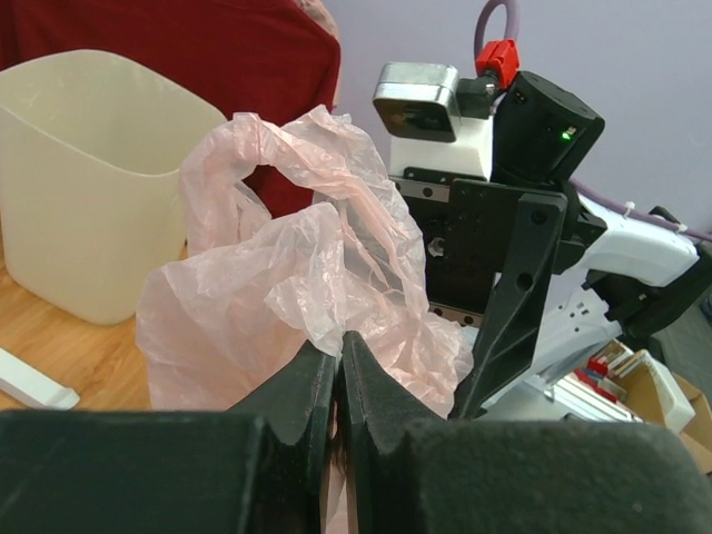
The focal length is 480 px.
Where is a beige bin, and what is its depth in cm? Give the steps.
Position in the image: (99, 127)
Edges: (41, 297), (121, 57)
Apparent span = √((121 − 41)² + (297 − 57)²) = 253 px
Physical span ≈ 31.4 cm
Depth = focal length × physical span ÷ apparent span = 480 × 31.4 ÷ 253 = 59.6 cm
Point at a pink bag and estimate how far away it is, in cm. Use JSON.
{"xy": [308, 275], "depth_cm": 14.0}
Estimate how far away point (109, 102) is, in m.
0.62
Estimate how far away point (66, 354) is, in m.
0.58
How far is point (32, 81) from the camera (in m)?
0.52
